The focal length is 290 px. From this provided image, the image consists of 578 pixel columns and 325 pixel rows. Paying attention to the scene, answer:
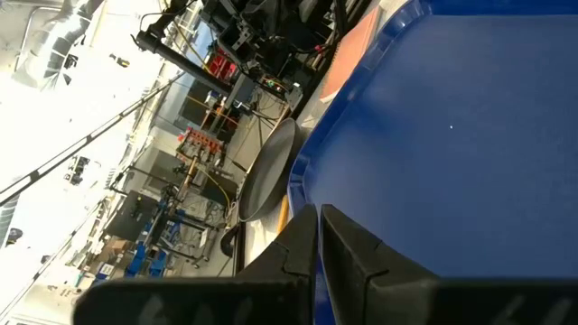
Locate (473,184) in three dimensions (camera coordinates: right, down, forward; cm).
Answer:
(15.0, 1.6, 23.8)

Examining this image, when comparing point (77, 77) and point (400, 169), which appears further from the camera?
point (77, 77)

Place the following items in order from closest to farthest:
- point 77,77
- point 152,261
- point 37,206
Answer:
point 77,77, point 37,206, point 152,261

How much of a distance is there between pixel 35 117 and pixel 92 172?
1.450 meters

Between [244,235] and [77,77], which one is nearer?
[244,235]

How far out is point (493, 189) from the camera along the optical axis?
222mm

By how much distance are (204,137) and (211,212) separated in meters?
1.373

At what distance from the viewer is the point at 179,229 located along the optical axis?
534.0cm

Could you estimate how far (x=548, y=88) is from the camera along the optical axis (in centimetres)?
21.6

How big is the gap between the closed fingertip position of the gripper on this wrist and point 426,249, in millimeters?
187

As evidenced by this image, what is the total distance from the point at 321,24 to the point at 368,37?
1.947 feet

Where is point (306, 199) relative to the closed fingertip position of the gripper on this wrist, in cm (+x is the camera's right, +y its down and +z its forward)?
(1.5, 3.9, 38.5)

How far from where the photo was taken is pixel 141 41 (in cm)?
115.9

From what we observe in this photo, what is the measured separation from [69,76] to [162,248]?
289.7cm

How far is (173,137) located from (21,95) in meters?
2.126

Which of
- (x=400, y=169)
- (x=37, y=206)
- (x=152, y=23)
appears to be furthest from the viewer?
(x=37, y=206)

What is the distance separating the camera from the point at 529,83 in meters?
0.230

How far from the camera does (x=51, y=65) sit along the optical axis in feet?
10.836

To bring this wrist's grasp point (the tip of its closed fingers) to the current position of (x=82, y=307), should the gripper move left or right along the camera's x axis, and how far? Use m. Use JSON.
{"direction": "left", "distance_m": 0.036}

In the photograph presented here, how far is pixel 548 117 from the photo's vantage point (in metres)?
0.208

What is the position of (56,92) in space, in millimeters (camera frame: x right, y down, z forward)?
(-2865, -892, 3525)

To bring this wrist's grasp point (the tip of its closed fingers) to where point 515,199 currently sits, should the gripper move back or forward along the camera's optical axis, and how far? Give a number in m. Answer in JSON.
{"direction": "forward", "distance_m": 0.096}

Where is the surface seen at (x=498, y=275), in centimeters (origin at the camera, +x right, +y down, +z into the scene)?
(14.0, 7.4, 19.6)

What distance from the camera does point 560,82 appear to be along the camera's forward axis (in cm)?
21.0

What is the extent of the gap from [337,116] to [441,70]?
0.208m

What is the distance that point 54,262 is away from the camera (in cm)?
447.2

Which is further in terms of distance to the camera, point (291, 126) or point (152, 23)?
point (152, 23)
